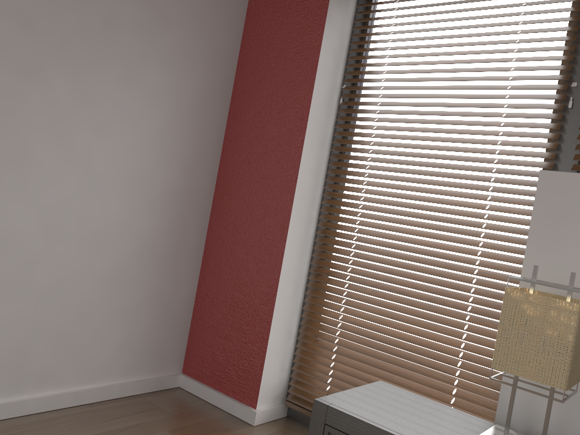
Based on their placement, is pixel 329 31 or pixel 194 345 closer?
pixel 329 31

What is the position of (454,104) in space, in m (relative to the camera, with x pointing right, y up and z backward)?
(0.65, 0.45, -2.15)

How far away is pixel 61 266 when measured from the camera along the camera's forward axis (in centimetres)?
210

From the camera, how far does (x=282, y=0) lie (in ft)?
8.27

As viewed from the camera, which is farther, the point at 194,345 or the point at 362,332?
the point at 194,345

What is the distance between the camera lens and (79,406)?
2.23 m

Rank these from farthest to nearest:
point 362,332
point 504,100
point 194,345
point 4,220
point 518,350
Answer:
point 194,345
point 362,332
point 504,100
point 4,220
point 518,350

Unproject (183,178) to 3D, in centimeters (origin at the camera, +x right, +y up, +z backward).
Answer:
(-49, 18, -251)

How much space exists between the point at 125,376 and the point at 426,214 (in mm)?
1490

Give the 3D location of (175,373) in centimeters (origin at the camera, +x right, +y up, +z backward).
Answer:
(-56, -76, -264)

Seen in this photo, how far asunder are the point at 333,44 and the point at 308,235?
0.87m

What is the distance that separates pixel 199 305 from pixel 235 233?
0.41 metres

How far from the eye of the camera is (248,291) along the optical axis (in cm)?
247

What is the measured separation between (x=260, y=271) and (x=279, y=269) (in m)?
0.11

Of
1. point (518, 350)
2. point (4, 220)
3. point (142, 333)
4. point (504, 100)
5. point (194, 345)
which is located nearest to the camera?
point (518, 350)

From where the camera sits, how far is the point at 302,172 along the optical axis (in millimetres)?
2378

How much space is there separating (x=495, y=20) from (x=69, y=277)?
6.45 ft

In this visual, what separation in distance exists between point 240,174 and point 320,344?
2.84 ft

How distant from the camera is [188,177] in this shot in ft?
8.30

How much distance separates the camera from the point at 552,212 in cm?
163

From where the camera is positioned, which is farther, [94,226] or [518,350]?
[94,226]

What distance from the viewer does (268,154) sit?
2.48 metres

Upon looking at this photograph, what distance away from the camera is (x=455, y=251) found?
207cm
